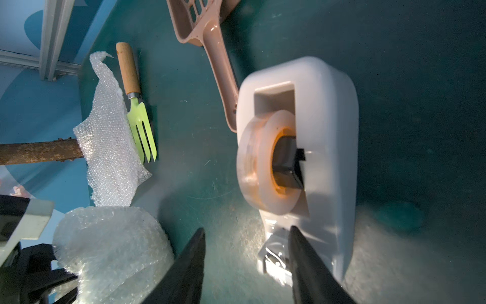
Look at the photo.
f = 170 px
Prompt: The green fork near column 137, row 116: nearer than 6.2 inches to the end effector's fingertips? Return JSON.
Response: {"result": false}

